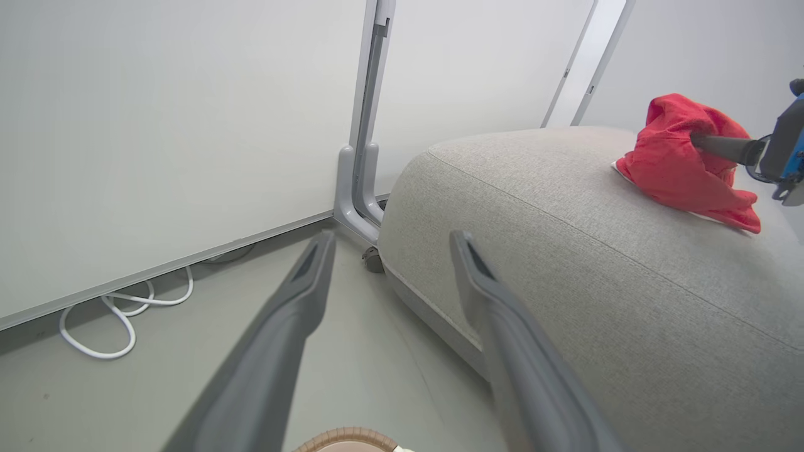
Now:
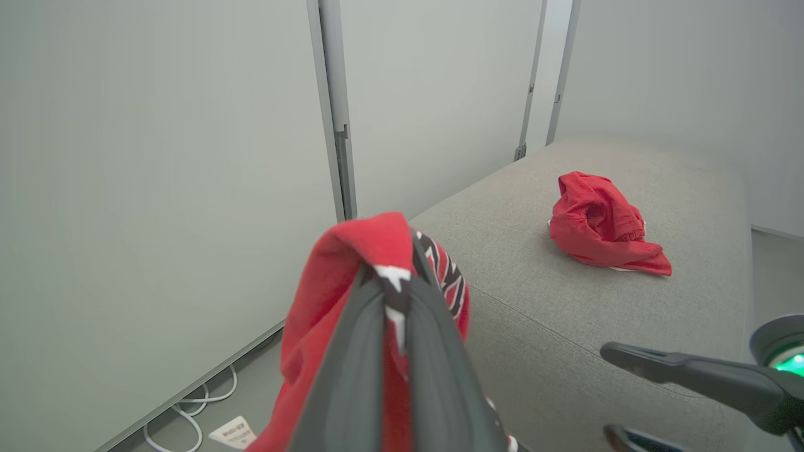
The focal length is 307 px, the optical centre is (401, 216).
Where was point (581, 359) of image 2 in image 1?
[671, 296]
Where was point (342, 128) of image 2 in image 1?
[383, 21]
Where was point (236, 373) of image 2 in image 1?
[193, 280]
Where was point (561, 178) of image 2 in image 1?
[655, 100]
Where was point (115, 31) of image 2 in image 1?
out of view
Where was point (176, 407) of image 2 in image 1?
[107, 300]
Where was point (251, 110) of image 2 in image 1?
out of view
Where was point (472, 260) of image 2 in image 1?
[528, 178]
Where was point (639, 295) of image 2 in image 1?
[731, 243]
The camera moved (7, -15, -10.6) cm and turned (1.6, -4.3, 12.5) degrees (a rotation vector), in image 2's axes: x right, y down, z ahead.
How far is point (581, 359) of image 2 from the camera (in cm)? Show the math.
Same point in image 1: (671, 296)
Lens distortion: too large to triangulate
Depth by eye ≈ 36.8 cm
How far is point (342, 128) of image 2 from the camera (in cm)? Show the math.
Same point in image 1: (383, 21)
Lens distortion: small
Corrected for the turn = (383, 21) rotated by (-1.6, 4.3, -12.5) degrees = (366, 40)
Parallax in y = 40 - 128 = -88 px
Pixels from centre = 40 - 216 = -176 px
Depth = (focal length × move down - pixels from centre × move ahead) / parallax = (307 × (-15) - (-176) × (-10.6)) / (-88) = (-4605 - 1865.6) / (-88) = -6470.6 / (-88) = 73.5 cm
